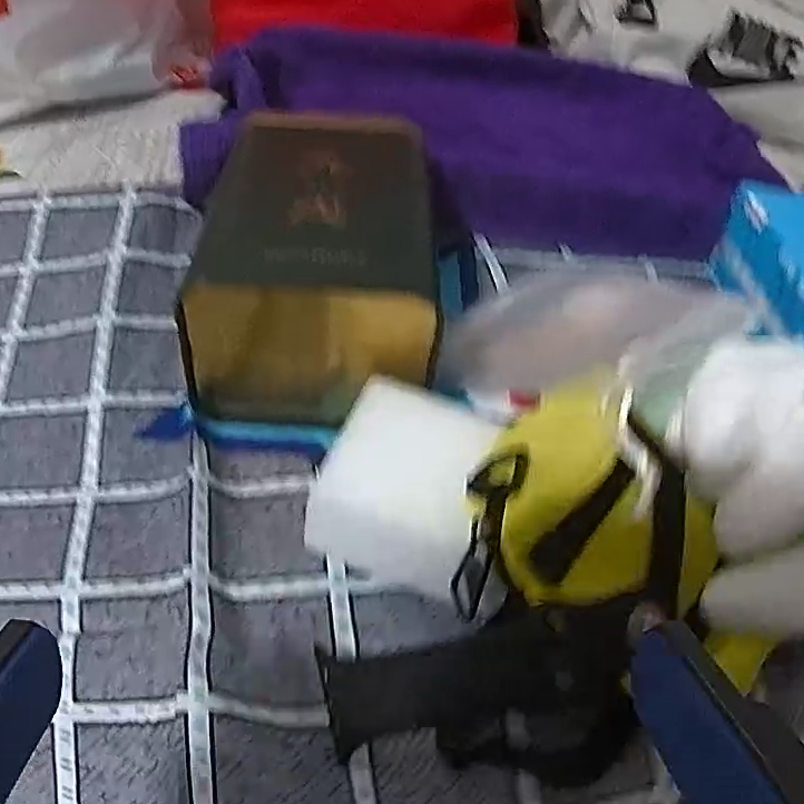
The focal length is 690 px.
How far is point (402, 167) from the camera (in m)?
0.241
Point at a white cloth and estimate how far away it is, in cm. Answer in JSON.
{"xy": [790, 439], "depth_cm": 14.2}
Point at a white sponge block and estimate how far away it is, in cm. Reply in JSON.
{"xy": [388, 510], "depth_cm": 17.9}
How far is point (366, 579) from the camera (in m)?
0.199
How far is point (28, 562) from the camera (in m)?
0.194
